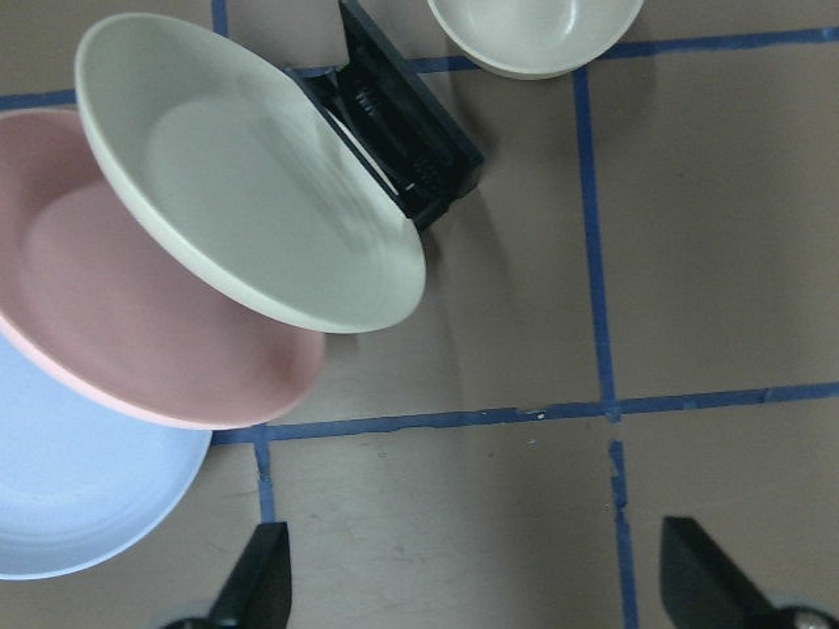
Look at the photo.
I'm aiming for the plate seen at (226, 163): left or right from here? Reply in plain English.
Hmm, left.
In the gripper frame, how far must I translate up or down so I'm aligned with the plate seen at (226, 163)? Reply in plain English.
Nudge it 12.0 cm up.
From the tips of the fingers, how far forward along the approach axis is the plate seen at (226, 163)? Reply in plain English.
About 17.4 cm along the axis.
